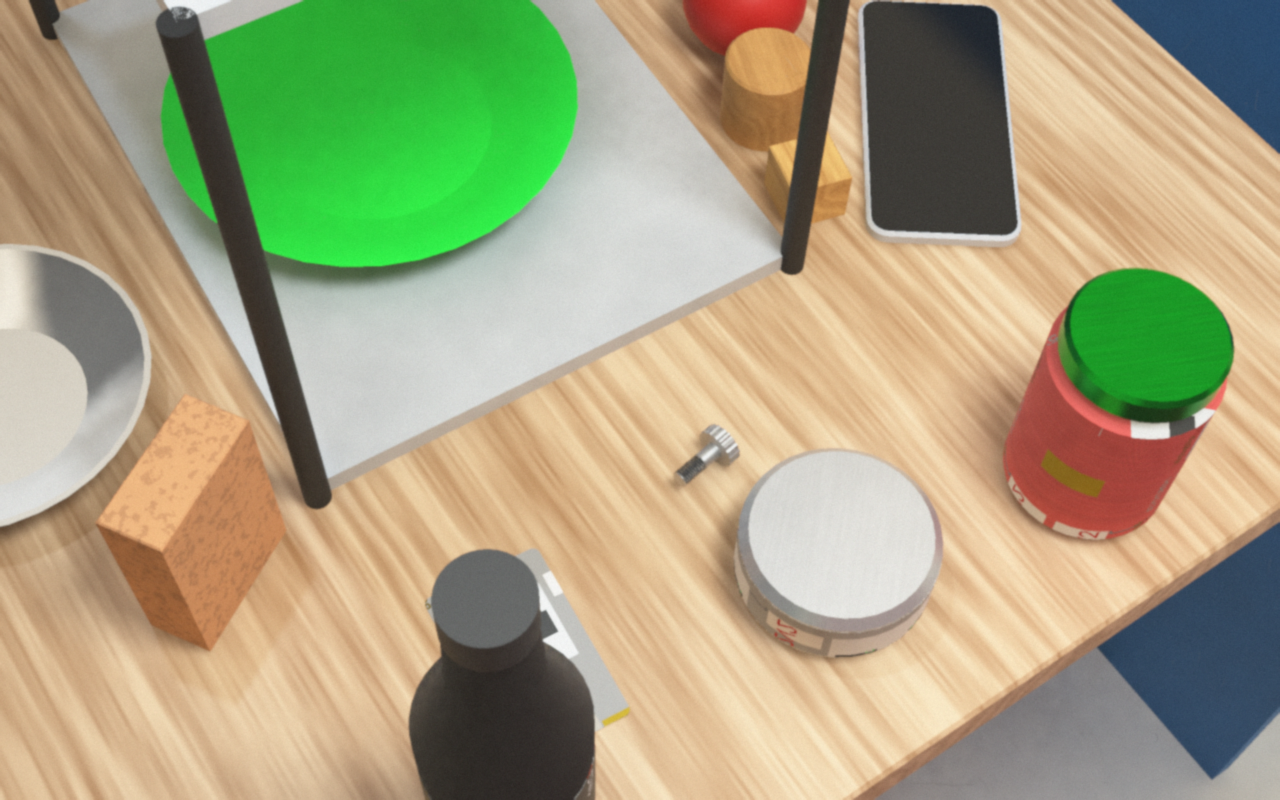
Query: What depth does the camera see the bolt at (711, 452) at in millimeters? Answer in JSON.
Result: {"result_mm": 749}
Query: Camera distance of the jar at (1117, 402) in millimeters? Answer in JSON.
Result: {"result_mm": 655}
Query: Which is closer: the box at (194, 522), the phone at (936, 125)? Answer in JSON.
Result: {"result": "box"}
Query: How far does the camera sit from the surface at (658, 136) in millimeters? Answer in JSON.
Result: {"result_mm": 845}
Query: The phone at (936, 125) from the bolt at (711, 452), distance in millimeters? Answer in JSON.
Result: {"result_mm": 225}
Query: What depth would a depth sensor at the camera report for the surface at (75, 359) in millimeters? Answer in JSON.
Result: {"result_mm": 778}
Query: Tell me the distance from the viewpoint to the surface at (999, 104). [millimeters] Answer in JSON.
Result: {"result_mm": 863}
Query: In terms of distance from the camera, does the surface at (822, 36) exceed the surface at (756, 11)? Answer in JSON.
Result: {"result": false}
